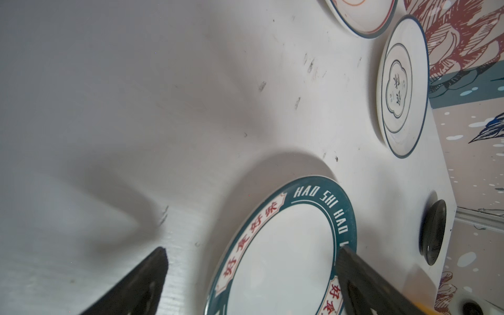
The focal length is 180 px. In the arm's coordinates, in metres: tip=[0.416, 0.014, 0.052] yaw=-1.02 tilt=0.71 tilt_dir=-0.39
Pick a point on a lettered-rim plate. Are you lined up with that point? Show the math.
Lettered-rim plate: pixel (315, 190)
Where the gripper would land, going straight down: (230, 238)
Gap right in the image ≈ 0.091 m
Gap up in the image ≈ 0.013 m
Image right, in the arm's axes = (cos(yaw), sin(yaw)) = (cos(-1.02), sin(-1.02)) = (0.523, -0.852)
Image up, in the arm's axes = (-sin(yaw), cos(yaw)) = (0.852, 0.523)
Move = gap right · image right + gap up · image up = 0.091 · (0.523, -0.852) + 0.013 · (0.852, 0.523) = (0.059, -0.071) m
Target = tip + move = (0.416, 0.014) + (0.059, -0.071) = (0.475, -0.057) m
Distance to move = √(0.059² + (-0.071)²) = 0.092 m
Lined up (within 0.02 m)? 0.092 ≥ 0.02, so no
